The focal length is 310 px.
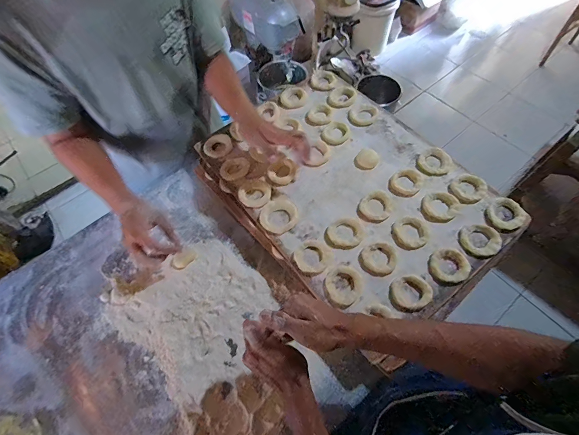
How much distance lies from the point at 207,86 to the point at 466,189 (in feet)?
2.00

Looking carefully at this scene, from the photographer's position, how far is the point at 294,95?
776 mm

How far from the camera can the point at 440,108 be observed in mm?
1969

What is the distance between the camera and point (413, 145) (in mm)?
683

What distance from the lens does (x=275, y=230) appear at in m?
0.60

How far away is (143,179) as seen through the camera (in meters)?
0.77

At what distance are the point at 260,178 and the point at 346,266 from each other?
0.26m

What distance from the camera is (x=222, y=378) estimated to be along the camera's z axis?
538 mm

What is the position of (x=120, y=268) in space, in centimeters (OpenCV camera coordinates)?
(-35.3, 10.7, 64.5)

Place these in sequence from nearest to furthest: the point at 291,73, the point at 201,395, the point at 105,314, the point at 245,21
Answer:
the point at 201,395, the point at 105,314, the point at 245,21, the point at 291,73

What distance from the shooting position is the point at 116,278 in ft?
2.07

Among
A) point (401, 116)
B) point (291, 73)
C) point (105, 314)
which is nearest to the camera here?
point (105, 314)

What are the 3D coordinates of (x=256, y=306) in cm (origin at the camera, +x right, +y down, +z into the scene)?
(-6.3, 17.0, 59.4)

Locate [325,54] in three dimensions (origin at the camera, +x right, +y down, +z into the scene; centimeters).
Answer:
(22.5, -100.8, 191.1)

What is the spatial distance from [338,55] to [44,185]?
2.02 metres

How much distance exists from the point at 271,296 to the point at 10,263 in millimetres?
1579

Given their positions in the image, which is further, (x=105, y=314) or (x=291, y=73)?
(x=291, y=73)

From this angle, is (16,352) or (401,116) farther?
(401,116)

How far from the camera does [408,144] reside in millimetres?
687

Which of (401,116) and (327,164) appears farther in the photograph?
(401,116)

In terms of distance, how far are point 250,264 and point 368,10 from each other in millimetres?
2023

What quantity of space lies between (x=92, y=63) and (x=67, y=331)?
500mm

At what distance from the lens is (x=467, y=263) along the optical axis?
1.787 feet
